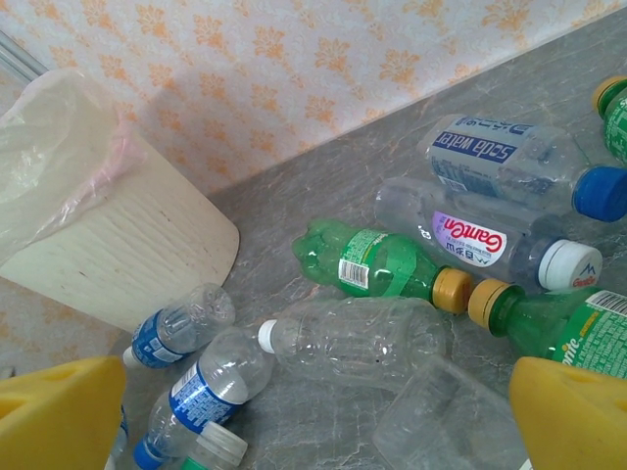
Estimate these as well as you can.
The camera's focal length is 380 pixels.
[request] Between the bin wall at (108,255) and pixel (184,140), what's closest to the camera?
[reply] the bin wall at (108,255)
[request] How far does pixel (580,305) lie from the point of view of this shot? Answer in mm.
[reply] around 174 mm
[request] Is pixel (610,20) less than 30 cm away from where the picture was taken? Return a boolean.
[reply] false
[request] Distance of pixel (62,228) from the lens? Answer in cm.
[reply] around 40.2 cm
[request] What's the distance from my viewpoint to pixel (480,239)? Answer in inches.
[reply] around 9.5 in
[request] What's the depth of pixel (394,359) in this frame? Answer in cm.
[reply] around 22.5 cm
